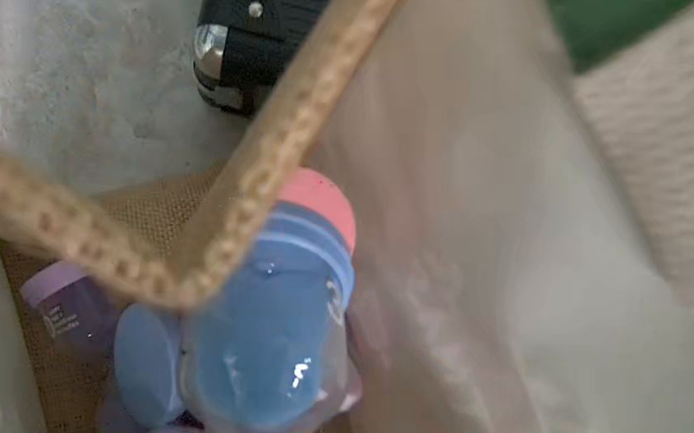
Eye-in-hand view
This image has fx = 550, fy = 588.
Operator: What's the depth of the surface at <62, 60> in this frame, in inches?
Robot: Roughly 10.8in.
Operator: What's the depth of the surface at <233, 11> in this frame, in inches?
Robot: Roughly 9.2in.
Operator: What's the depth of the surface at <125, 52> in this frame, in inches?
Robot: Roughly 11.1in.
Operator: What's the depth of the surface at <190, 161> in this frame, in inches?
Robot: Roughly 11.1in.
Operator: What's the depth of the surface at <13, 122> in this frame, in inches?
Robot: Roughly 10.4in.
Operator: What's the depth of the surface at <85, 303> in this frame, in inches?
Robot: Roughly 8.7in.
